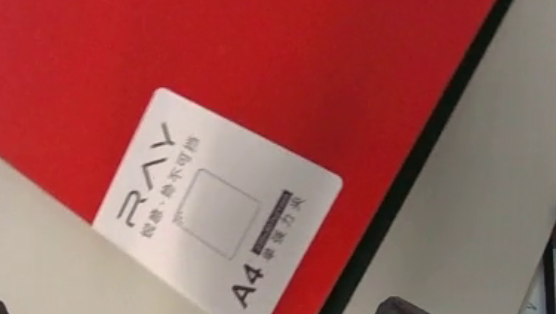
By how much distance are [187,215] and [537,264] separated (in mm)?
106

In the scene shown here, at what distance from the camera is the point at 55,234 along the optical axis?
26.8 cm

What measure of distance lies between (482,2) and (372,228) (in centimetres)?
6.9

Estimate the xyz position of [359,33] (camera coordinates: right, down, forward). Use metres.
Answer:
(0.023, -0.037, 0.204)

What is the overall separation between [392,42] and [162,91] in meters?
0.082

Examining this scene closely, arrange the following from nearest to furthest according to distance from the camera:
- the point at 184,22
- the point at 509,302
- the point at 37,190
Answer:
the point at 509,302, the point at 184,22, the point at 37,190

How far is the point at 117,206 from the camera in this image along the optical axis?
229 millimetres

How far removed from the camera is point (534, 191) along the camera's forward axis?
7.40 inches

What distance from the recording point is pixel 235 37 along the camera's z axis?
0.224 metres

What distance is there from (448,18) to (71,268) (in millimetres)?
173

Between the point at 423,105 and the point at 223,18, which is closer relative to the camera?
the point at 423,105

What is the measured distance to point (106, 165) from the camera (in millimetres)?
236

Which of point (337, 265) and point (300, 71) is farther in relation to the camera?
point (300, 71)

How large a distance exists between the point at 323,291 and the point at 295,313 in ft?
0.036

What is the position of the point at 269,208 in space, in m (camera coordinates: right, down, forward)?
(-0.003, 0.016, 0.201)

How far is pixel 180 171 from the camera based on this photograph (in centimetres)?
22.0

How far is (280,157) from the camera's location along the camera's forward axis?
0.669ft

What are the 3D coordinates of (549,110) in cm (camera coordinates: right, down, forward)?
(7.4, -1.2, 19.1)

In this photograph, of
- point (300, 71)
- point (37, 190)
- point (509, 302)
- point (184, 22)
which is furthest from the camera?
point (37, 190)

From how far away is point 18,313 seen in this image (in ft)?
0.885

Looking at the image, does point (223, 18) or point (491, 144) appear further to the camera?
point (223, 18)

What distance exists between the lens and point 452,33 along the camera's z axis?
191mm

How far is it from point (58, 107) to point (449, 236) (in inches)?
6.18
